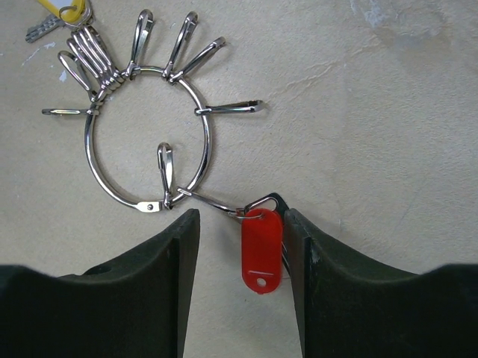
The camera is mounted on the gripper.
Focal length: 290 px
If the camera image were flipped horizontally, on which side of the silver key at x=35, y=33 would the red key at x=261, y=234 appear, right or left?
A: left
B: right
A
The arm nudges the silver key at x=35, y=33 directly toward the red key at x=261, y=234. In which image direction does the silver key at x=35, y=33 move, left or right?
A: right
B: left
A
